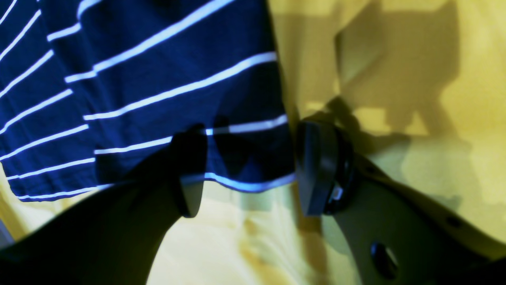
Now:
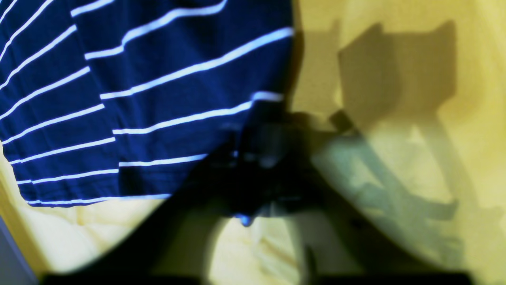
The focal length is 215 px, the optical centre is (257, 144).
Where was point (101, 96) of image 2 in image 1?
[66, 80]
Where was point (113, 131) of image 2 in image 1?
[84, 117]
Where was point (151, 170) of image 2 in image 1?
[128, 155]
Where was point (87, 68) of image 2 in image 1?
[51, 51]
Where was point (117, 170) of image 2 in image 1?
[94, 158]
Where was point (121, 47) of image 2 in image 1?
[78, 24]
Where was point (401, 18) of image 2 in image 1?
out of view
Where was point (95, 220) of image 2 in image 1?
hidden
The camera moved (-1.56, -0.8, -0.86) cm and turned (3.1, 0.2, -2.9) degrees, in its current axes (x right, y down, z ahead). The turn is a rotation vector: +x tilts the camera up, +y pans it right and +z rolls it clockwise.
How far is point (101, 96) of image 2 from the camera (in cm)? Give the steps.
In image 1: (66, 80)
Lens distortion: small
Corrected for the turn = (66, 80) rotated by (-3.1, -0.2, 2.9) degrees = (71, 83)
Parallax in x = 71 − 101 = -30 px
Pixels from centre = 71 − 257 = -186 px
Depth = (focal length × move right − pixels from centre × move ahead) / parallax = (215 × (-1.56) − (-186) × (-0.86)) / (-30) = (-335.4 − 159.96) / (-30) = -495.36 / (-30) = 16.5 cm
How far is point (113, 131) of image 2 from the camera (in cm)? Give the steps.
In image 1: (84, 117)
Lens distortion: small
Corrected for the turn = (84, 117) rotated by (-3.1, -0.2, 2.9) degrees = (85, 120)
Parallax in x = 85 − 113 = -28 px
Pixels from centre = 85 − 257 = -172 px
Depth = (focal length × move right − pixels from centre × move ahead) / parallax = (215 × (-1.56) − (-172) × (-0.86)) / (-28) = (-335.4 − 147.92) / (-28) = -483.32 / (-28) = 17.3 cm
